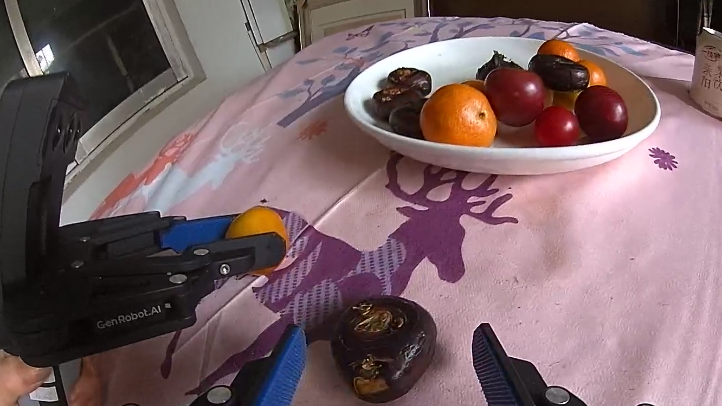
Would a person facing the camera see the dark chestnut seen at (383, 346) to the right of the small red tomato seen at (555, 129)?
yes

Would moving the gripper rightward in the image take it from the small red tomato seen at (555, 129) toward the dark chestnut?
no

Using top-left origin pixel coordinates, which of the small red tomato seen at (555, 129) or the dark chestnut has the maximum vertical coordinate?
the dark chestnut

Which of the dark chestnut or the small red tomato seen at (555, 129) would a wiper moving upward from the image's bottom border reach sooner?
the dark chestnut

Suppose we store range-from-camera for the dark chestnut and the small red tomato seen at (555, 129). Which gets the maximum of the two ranges, the dark chestnut or the small red tomato seen at (555, 129)?
the small red tomato

If the two objects were slid sideways until they lined up along the camera's line of sight, which would block the other from view, the dark chestnut or the small red tomato seen at (555, 129)?
the dark chestnut

